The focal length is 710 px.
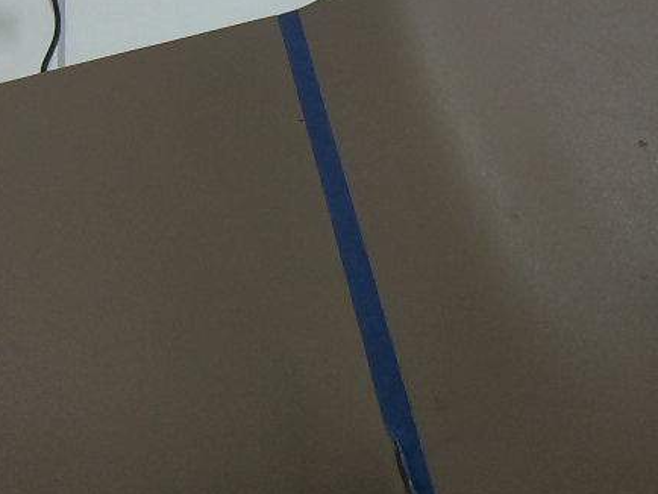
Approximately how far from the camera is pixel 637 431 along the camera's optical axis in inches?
8.88

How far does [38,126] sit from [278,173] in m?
0.115

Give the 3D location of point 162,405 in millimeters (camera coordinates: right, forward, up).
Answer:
(-58, 253, -56)

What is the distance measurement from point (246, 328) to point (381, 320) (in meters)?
0.050

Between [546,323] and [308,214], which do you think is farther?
[308,214]

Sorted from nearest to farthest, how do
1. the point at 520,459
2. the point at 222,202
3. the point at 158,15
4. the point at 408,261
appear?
the point at 520,459 → the point at 408,261 → the point at 222,202 → the point at 158,15

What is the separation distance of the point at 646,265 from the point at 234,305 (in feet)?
0.494

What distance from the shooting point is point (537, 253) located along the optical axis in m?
0.257

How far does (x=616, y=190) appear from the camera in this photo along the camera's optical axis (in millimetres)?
264

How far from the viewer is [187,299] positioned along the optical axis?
0.270 metres

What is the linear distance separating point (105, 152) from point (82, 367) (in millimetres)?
95

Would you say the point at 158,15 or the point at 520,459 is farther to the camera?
the point at 158,15

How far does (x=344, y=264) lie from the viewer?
26.6 cm

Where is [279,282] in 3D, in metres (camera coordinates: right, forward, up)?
(-0.018, 0.267, -0.013)

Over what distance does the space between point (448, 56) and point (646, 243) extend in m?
0.115

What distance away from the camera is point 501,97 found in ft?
0.950

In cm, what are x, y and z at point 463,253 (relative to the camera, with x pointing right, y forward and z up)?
(5.0, 26.1, -0.3)

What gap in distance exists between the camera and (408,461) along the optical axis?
232mm

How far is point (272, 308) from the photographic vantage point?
0.263m

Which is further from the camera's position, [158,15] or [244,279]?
[158,15]

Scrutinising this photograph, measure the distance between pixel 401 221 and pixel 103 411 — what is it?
12.8 centimetres

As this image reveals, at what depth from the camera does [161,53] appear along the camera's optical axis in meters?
0.327

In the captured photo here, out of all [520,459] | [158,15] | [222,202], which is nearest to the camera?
[520,459]
